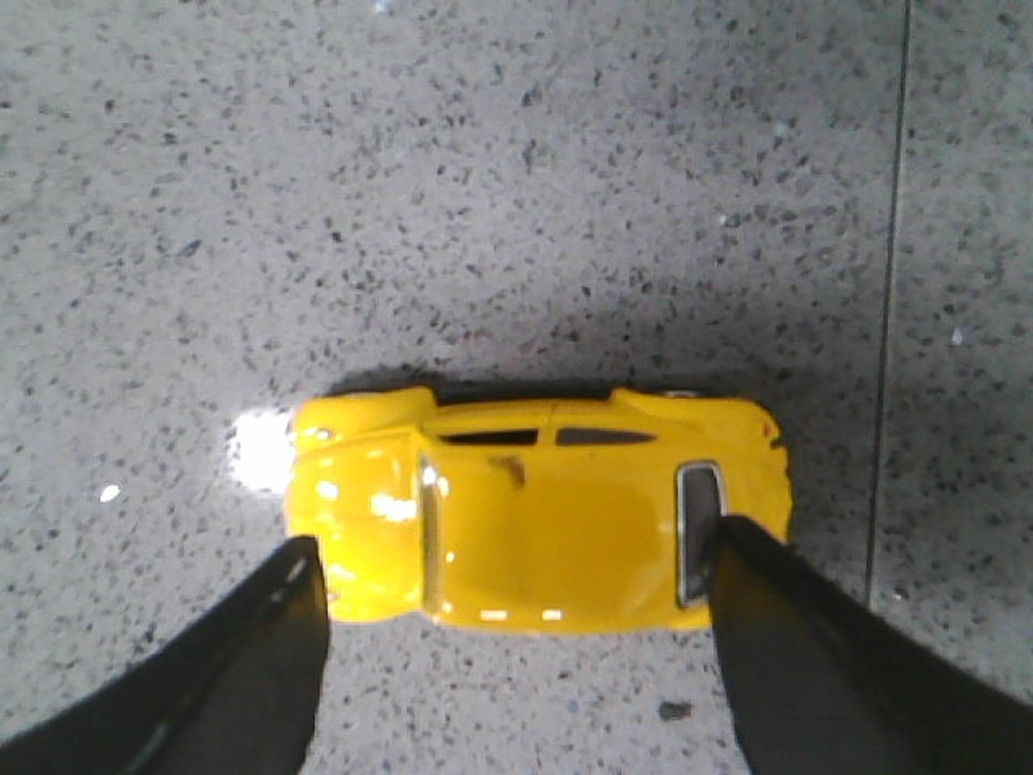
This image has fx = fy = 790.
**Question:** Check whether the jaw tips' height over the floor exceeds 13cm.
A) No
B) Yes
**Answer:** A

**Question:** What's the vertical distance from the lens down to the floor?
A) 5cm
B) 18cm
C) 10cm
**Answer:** B

